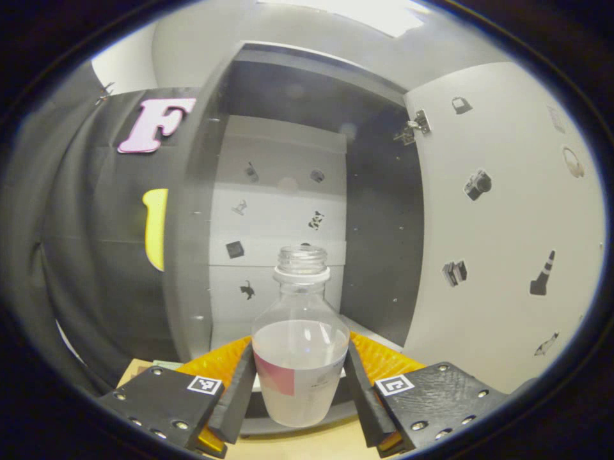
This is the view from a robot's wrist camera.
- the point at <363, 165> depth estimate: 497 millimetres
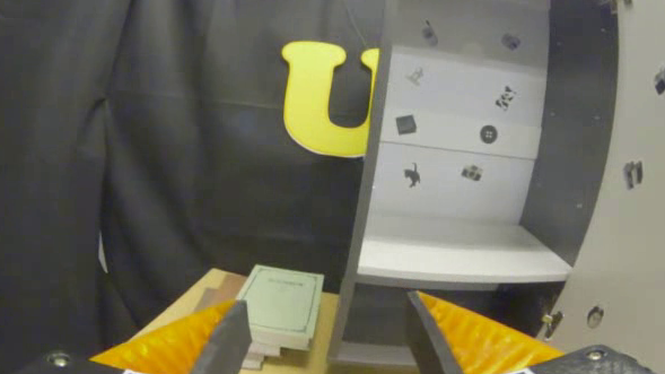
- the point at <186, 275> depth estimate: 1008 millimetres
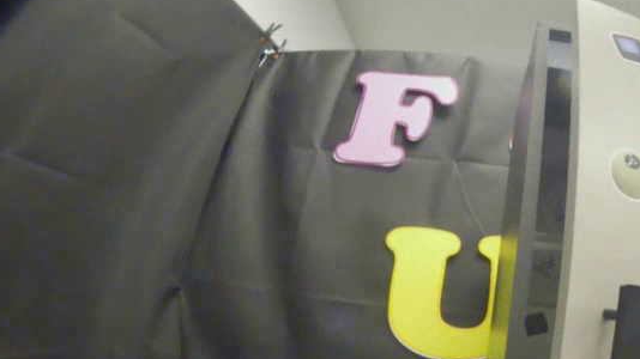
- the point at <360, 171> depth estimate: 946 millimetres
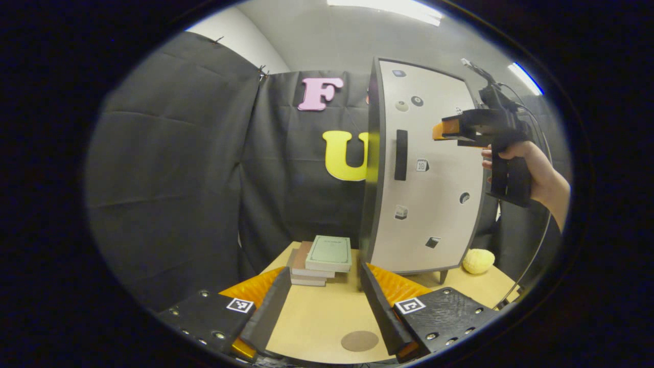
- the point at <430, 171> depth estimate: 382 millimetres
